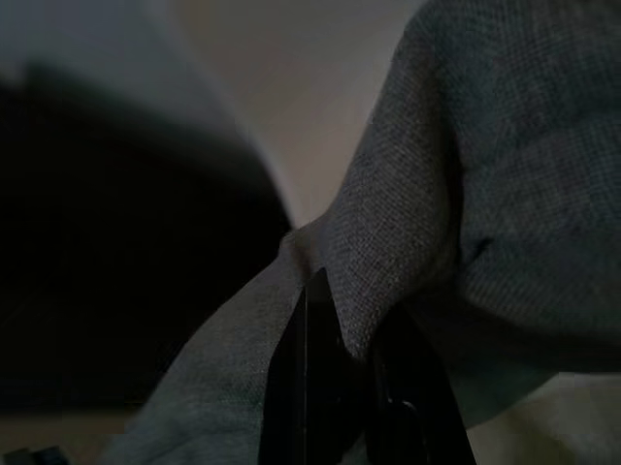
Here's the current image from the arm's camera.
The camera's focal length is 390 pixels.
Q: Length of the straight line joining the surface at [570, 188] and the grey cloth at [485, 194] in centimetres? Format: JSON
A: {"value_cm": 1.3}
Q: Length of the straight line joining the surface at [155, 446] and the surface at [457, 18] in centimetres? Format: JSON
A: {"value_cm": 13.8}
Q: Length of the straight line joining the surface at [383, 218] and the surface at [596, 279] in centimetres? Format: JSON
A: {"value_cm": 3.7}
Q: Length of the straight line joining the surface at [209, 348] and the surface at [254, 334] in centimetres? Format: JSON
A: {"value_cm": 1.9}
Q: the depth at the surface at [209, 348] in centimetres? Format: JSON
A: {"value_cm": 12.0}
